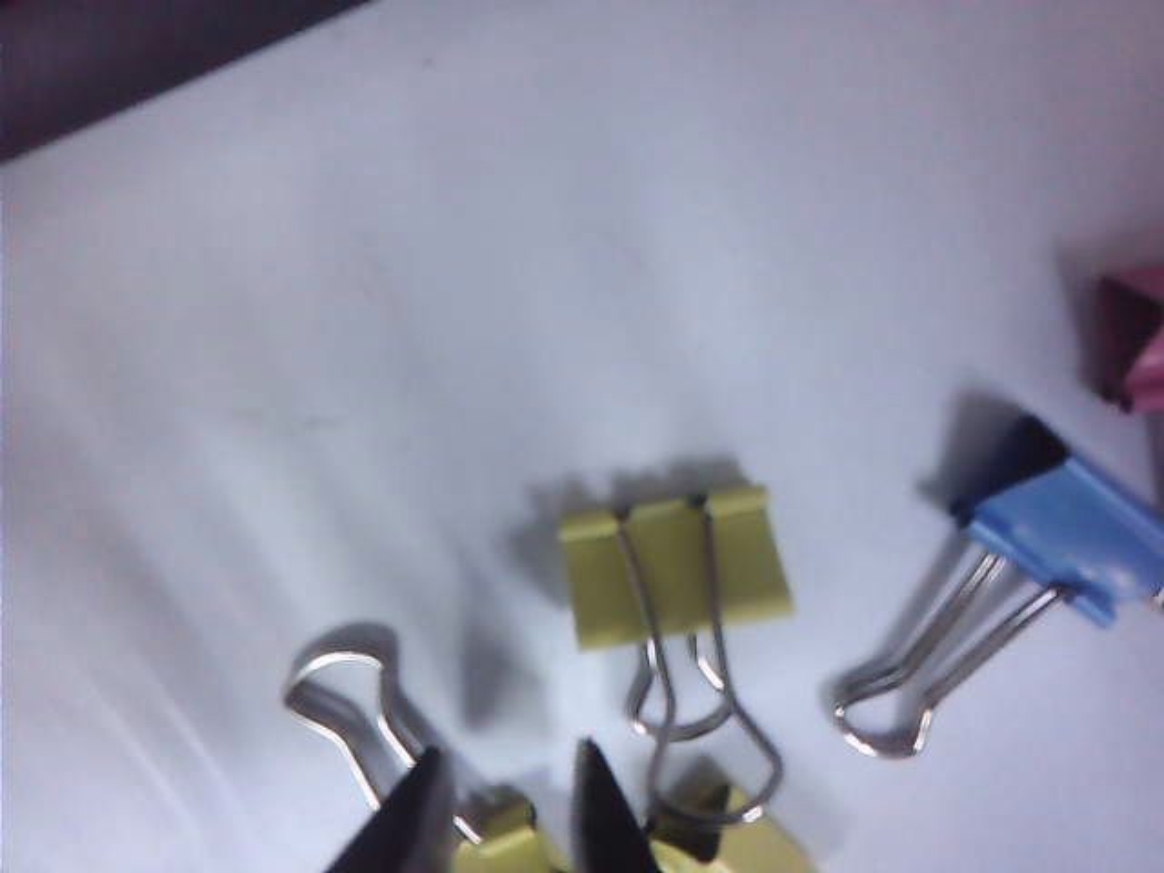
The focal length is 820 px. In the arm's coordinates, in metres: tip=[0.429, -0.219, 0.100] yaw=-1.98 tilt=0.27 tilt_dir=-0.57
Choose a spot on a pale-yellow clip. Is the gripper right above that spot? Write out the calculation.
Pale-yellow clip: at (502, 841)
Where the gripper would land: (521, 711)
Gap right in the image ~ -0.002 m
Gap up in the image ~ -0.018 m
Image right, in the arm's axes = (cos(yaw), sin(yaw)) = (cos(-1.98), sin(-1.98)) = (-0.398, -0.917)
Image up, in the arm's axes = (-sin(yaw), cos(yaw)) = (0.917, -0.398)
Move = gap right * image right + gap up * image up = -0.002 * (-0.398, -0.917) + (-0.018) * (0.917, -0.398) = (-0.016, 0.009) m
Goal = tip + move = (0.429, -0.219) + (-0.016, 0.009) = (0.413, -0.210) m
Length of the move = sqrt((-0.016)**2 + 0.009**2) = 0.018 m
Lined up (within 0.02 m)? 0.018 < 0.02, so yes
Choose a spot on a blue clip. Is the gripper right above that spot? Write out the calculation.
Blue clip: at (1073, 539)
Where the gripper would land: (521, 711)
Gap right in the image ~ 0.065 m
Gap up in the image ~ 0.027 m
Image right, in the arm's axes = (cos(yaw), sin(yaw)) = (cos(-1.98), sin(-1.98)) = (-0.398, -0.917)
Image up, in the arm's axes = (-sin(yaw), cos(yaw)) = (0.917, -0.398)
Move = gap right * image right + gap up * image up = 0.065 * (-0.398, -0.917) + 0.027 * (0.917, -0.398) = (-0.001, -0.070) m
Goal = tip + move = (0.429, -0.219) + (-0.001, -0.070) = (0.428, -0.289) m
Length of the move = sqrt((-0.001)**2 + (-0.070)**2) = 0.070 m
Lined up (within 0.02 m)? 0.070 >= 0.02, so no
